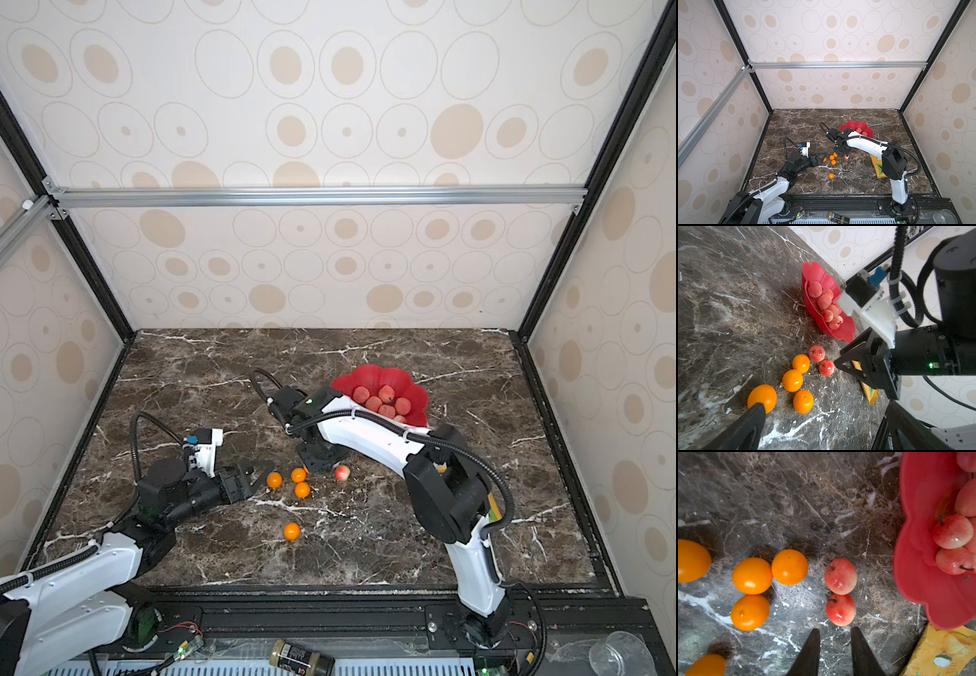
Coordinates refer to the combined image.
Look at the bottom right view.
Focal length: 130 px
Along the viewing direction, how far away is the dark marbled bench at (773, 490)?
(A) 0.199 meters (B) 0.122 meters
(B)
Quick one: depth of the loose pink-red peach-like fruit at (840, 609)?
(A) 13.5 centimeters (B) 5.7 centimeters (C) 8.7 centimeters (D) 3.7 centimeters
(A)
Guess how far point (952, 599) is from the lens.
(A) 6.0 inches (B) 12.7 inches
(A)
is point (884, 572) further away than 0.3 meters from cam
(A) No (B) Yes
(A)
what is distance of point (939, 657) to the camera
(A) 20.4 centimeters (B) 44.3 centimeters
(A)
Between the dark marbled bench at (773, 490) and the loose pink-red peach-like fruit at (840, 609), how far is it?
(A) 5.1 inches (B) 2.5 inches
(A)
